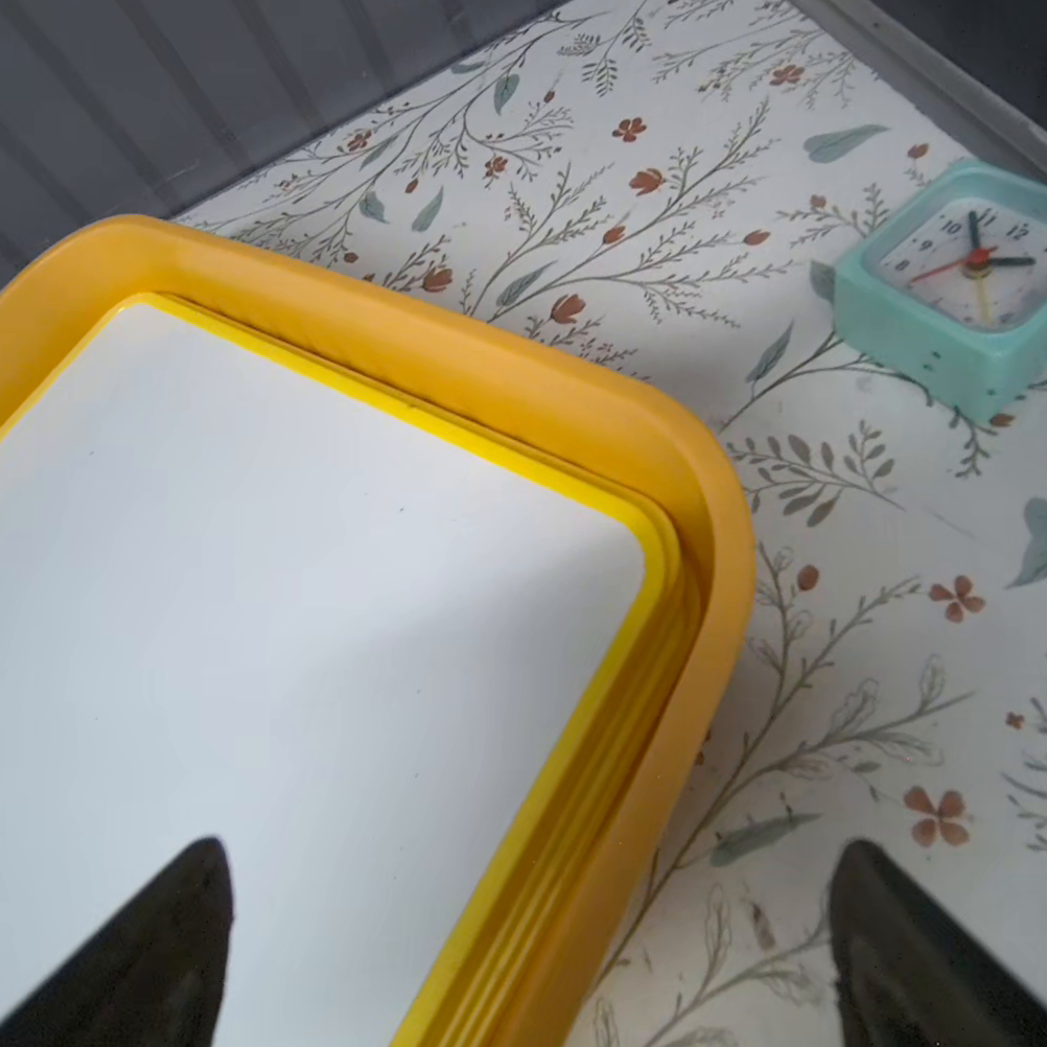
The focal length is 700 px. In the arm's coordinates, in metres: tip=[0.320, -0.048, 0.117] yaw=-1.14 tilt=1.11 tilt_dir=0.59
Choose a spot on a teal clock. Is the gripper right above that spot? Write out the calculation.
Teal clock: at (991, 283)
Where the gripper would land: (670, 947)
Offset right in the image ≈ 0.118 m
Offset up in the image ≈ 0.156 m
Image right, in the arm's axes = (cos(yaw), sin(yaw)) = (cos(-1.14), sin(-1.14)) = (0.418, -0.909)
Image up, in the arm's axes = (-sin(yaw), cos(yaw)) = (0.909, 0.418)
Move = offset right * image right + offset up * image up = 0.118 * (0.418, -0.909) + 0.156 * (0.909, 0.418) = (0.191, -0.042) m
New position = tip + move = (0.320, -0.048) + (0.191, -0.042) = (0.511, -0.090) m
Distance to move = sqrt(0.191^2 + (-0.042)^2) = 0.196 m
Lined up (within 0.02 m)? 0.196 >= 0.02, so no
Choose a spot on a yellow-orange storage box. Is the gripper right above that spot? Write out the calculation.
Yellow-orange storage box: at (412, 338)
Where the gripper would land: (670, 947)
Offset right in the image ≈ -0.053 m
Offset up in the image ≈ 0.144 m
Image right, in the arm's axes = (cos(yaw), sin(yaw)) = (cos(-1.14), sin(-1.14)) = (0.418, -0.909)
Image up, in the arm's axes = (-sin(yaw), cos(yaw)) = (0.909, 0.418)
Move = offset right * image right + offset up * image up = -0.053 * (0.418, -0.909) + 0.144 * (0.909, 0.418) = (0.109, 0.108) m
New position = tip + move = (0.320, -0.048) + (0.109, 0.108) = (0.429, 0.060) m
Distance to move = sqrt(0.109^2 + 0.108^2) = 0.153 m
Lined up (within 0.02 m)? 0.153 >= 0.02, so no
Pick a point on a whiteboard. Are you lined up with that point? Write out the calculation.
Whiteboard: at (217, 603)
Where the gripper would land: (670, 947)
Offset right in the image ≈ -0.118 m
Offset up in the image ≈ 0.079 m
Image right, in the arm's axes = (cos(yaw), sin(yaw)) = (cos(-1.14), sin(-1.14)) = (0.418, -0.909)
Image up, in the arm's axes = (-sin(yaw), cos(yaw)) = (0.909, 0.418)
Move = offset right * image right + offset up * image up = -0.118 * (0.418, -0.909) + 0.079 * (0.909, 0.418) = (0.022, 0.140) m
New position = tip + move = (0.320, -0.048) + (0.022, 0.140) = (0.342, 0.092) m
Distance to move = sqrt(0.022^2 + 0.140^2) = 0.142 m
Lined up (within 0.02 m)? 0.142 >= 0.02, so no
